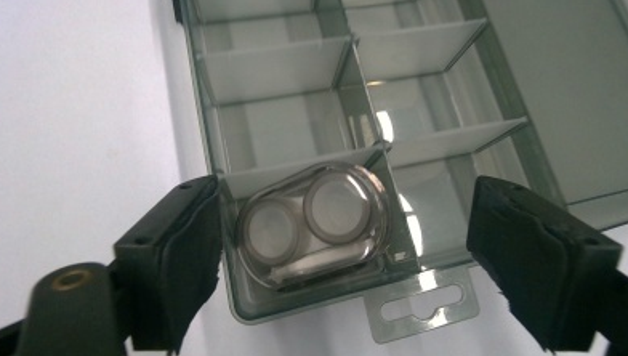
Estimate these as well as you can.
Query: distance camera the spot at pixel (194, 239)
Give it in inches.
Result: 3.0 inches
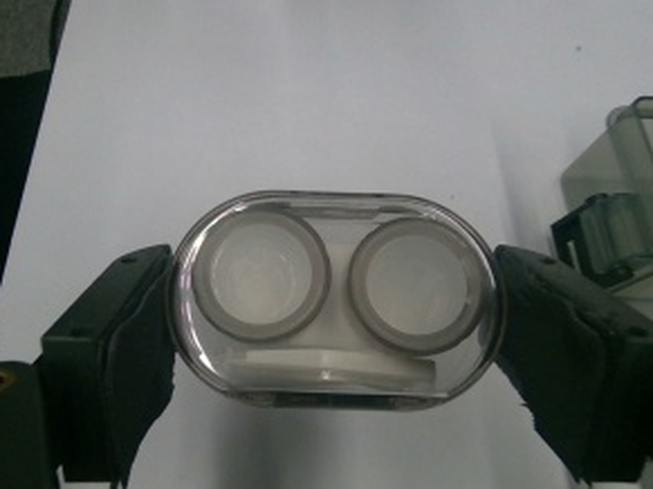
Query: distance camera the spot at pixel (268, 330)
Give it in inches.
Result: 3.0 inches
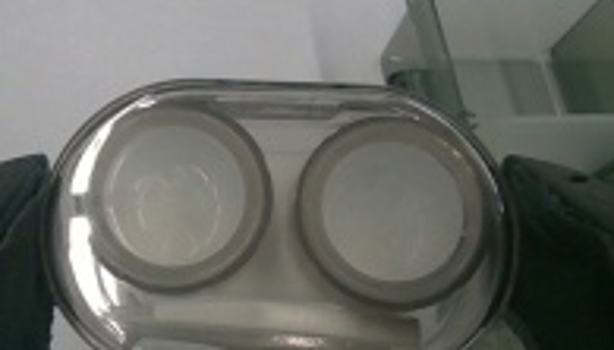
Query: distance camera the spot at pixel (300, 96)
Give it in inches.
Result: 3.3 inches
